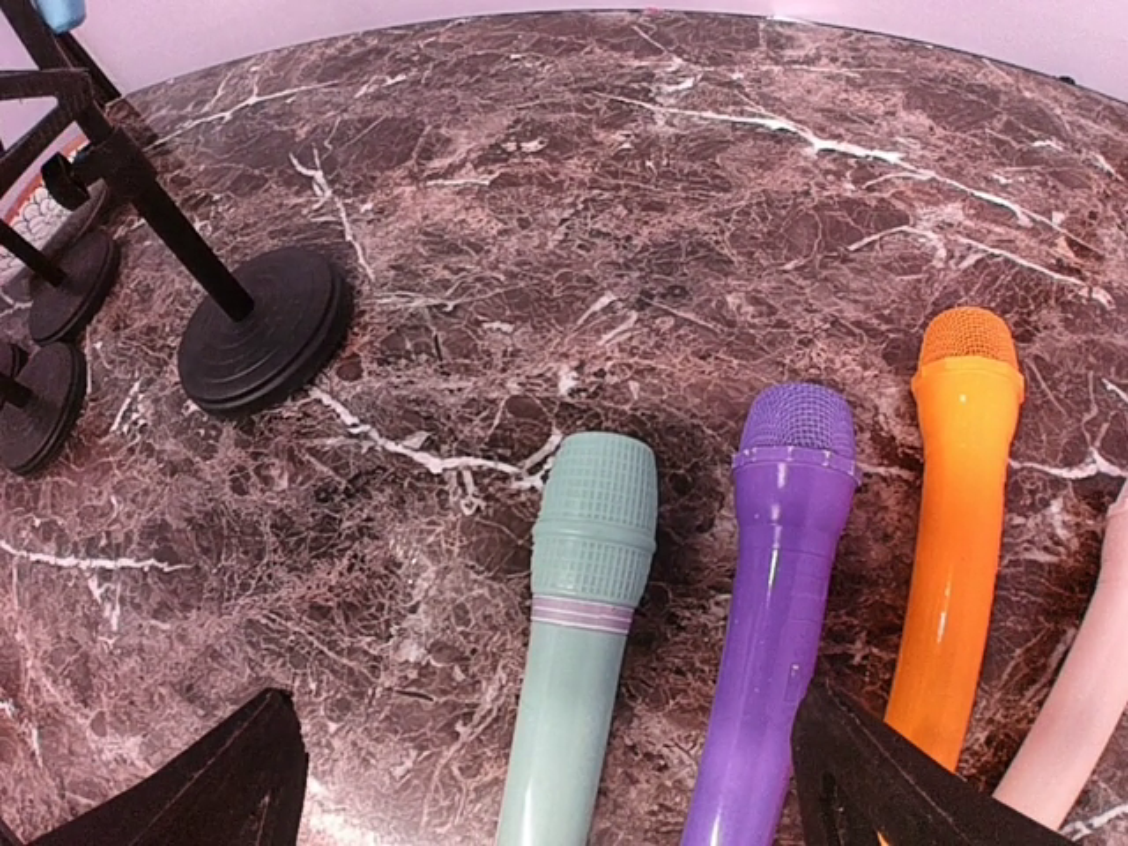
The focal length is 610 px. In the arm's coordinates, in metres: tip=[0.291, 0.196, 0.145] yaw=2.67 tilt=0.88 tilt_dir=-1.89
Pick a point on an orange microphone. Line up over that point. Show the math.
Orange microphone: pixel (970, 386)
Going straight down, the gripper lands at: (606, 705)
Error right in the picture: about 0.145 m
Error up in the picture: about 0.100 m
Picture right, in the arm's axes = (cos(yaw), sin(yaw)) = (cos(2.67), sin(2.67)) = (-0.891, 0.454)
Picture up, in the arm's axes = (-sin(yaw), cos(yaw)) = (-0.454, -0.891)
Move = error right * picture right + error up * picture up = 0.145 * (-0.891, 0.454) + 0.100 * (-0.454, -0.891) = (-0.175, -0.023) m
Target = tip + move = (0.291, 0.196) + (-0.175, -0.023) = (0.116, 0.173) m
Length of the move = sqrt((-0.175)^2 + (-0.023)^2) = 0.177 m
Lined up before moving (within 0.02 m)? 0.177 >= 0.02, so no
